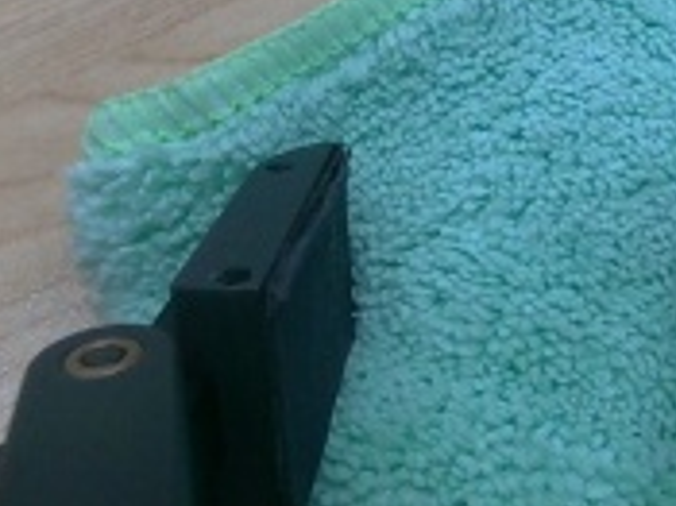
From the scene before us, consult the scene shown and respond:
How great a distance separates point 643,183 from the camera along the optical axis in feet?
0.336

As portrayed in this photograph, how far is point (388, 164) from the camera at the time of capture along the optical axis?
10.7 centimetres

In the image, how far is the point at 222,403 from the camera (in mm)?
76

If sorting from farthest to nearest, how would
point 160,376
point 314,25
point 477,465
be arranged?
point 314,25
point 477,465
point 160,376

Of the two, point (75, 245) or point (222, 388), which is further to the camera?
point (75, 245)

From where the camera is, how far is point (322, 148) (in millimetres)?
100

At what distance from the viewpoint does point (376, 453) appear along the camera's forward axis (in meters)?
0.092

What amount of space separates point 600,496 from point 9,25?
102 millimetres

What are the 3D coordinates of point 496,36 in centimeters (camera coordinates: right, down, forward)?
(2.2, -3.0, 11.4)

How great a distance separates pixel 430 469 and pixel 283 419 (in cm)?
2.3

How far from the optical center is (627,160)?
0.104 meters

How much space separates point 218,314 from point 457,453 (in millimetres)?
34

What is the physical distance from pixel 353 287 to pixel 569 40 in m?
0.048

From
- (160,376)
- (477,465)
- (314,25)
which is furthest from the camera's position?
(314,25)

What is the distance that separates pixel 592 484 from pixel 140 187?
6.2 cm

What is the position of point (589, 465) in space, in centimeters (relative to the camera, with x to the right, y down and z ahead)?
(2.8, 2.4, 9.1)

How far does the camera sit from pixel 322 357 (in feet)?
0.284

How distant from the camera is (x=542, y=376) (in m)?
0.095

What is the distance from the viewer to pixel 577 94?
110 mm

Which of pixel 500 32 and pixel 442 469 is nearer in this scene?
pixel 442 469

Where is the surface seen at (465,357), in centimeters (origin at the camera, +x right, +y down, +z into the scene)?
(1.5, 1.2, 9.7)

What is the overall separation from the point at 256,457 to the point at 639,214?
5.6 centimetres
